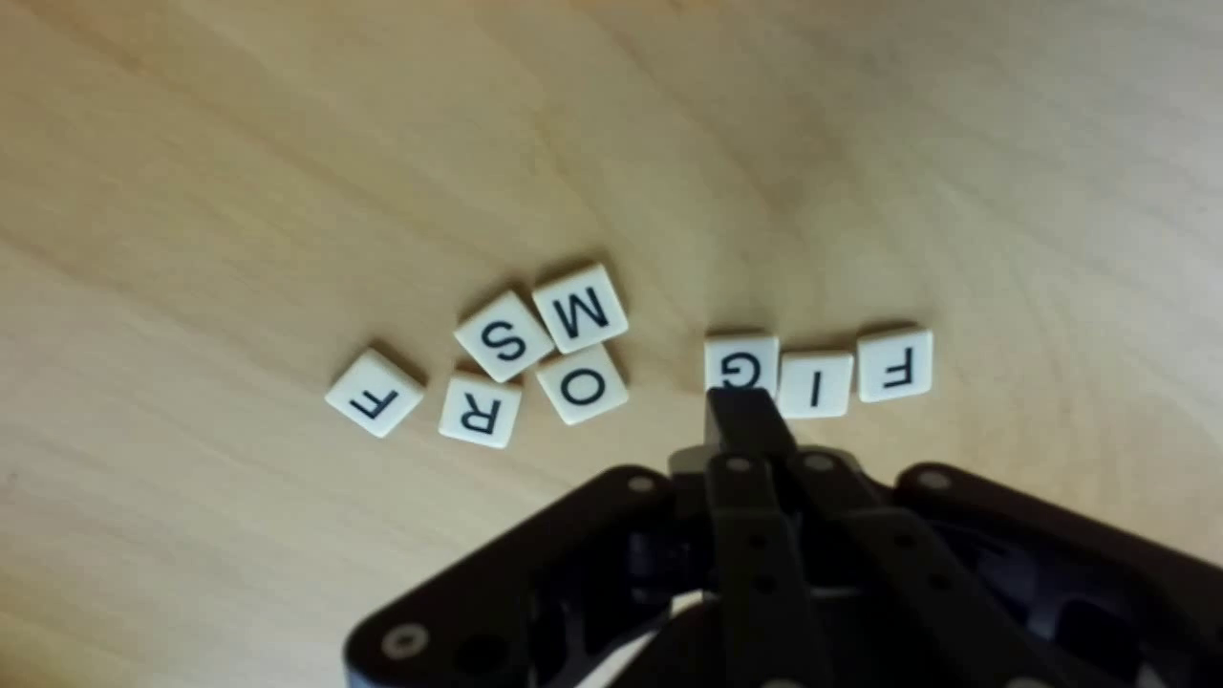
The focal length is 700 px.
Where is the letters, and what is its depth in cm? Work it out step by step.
Pixel: (582, 384)
Endpoints: (550, 400), (617, 369)
Size in the image = √((617 - 550)² + (400 - 369)²) = 74 px
Physical size ≈ 1.9 cm
Distance = focal length × physical size / size in the image = 700 × 1.9 / 74 = 18.0 cm
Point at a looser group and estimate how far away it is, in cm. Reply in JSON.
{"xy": [504, 339], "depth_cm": 17.2}
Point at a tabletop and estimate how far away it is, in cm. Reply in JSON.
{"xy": [287, 191], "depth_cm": 15.7}
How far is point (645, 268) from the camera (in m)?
0.170
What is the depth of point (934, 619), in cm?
8.1
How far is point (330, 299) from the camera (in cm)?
17.0
